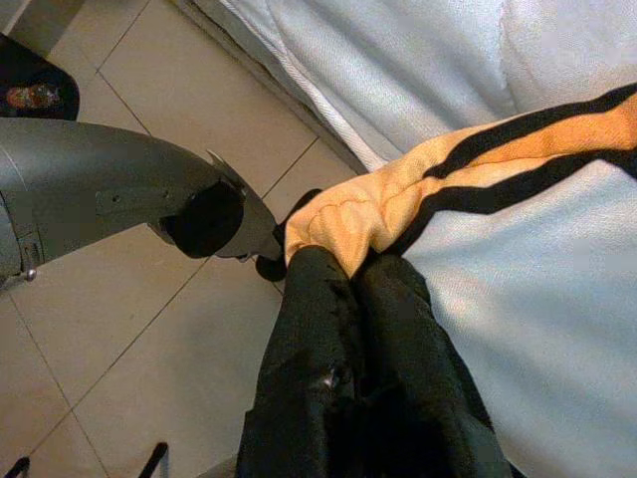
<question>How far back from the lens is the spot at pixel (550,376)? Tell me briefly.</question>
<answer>79 millimeters or so.</answer>
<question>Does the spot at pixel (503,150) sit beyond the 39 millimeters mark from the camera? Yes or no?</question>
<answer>Yes</answer>
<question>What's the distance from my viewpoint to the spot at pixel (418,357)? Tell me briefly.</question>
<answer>Somewhere near 63 millimeters.</answer>
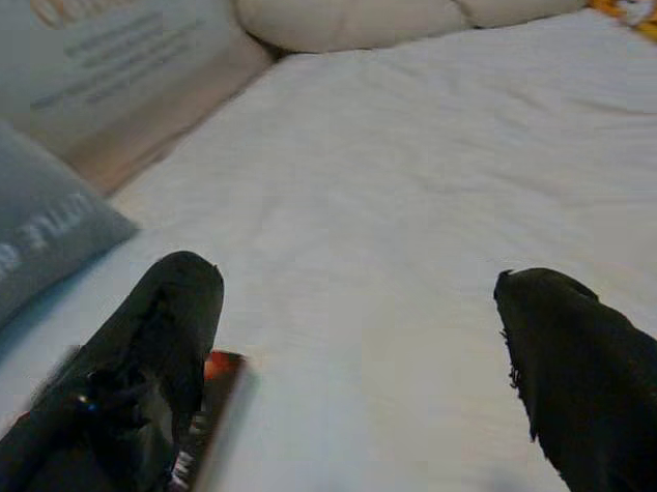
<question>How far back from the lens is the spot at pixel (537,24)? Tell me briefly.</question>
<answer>835 millimeters or so.</answer>
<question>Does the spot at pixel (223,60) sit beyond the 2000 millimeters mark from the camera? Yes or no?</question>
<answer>No</answer>
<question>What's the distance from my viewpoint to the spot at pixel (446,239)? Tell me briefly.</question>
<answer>Somewhere near 366 millimeters.</answer>
